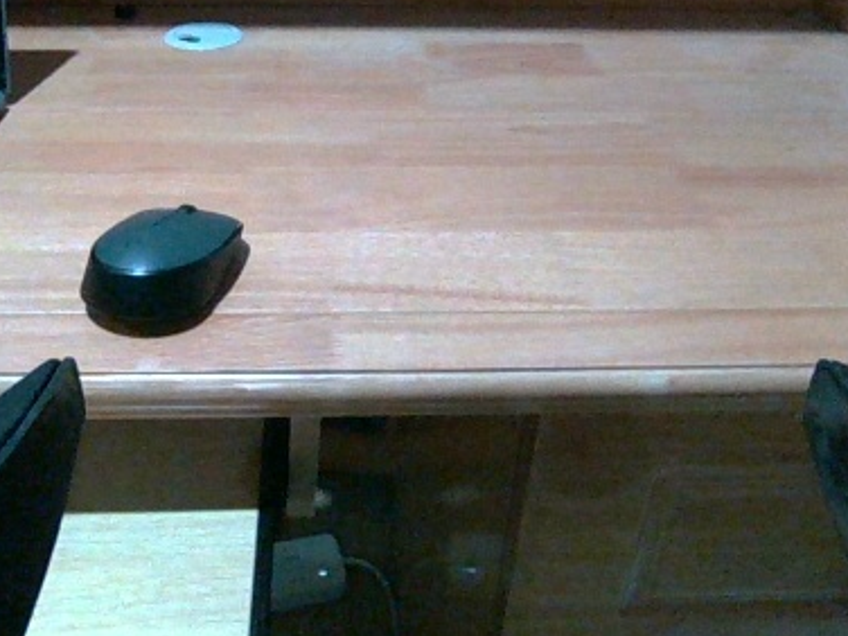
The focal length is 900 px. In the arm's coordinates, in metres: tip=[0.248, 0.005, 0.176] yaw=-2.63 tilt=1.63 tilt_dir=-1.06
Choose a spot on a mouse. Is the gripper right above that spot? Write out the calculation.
Mouse: pixel (165, 269)
Where the gripper would land: below the picture
Gap right in the picture ≈ -0.089 m
Gap up in the picture ≈ 0.234 m
Picture right, in the arm's axes = (cos(yaw), sin(yaw)) = (cos(-2.63), sin(-2.63)) = (-0.872, -0.490)
Picture up, in the arm's axes = (-sin(yaw), cos(yaw)) = (0.490, -0.872)
Move = gap right × picture right + gap up × picture up = -0.089 × (-0.872, -0.490) + 0.234 × (0.490, -0.872) = (0.192, -0.160) m
New position = tip + move = (0.248, 0.005) + (0.192, -0.160) = (0.440, -0.155) m
Distance to move = √(0.192² + (-0.160)²) = 0.250 m
Lined up (within 0.02 m)? 0.250 ≥ 0.02, so no
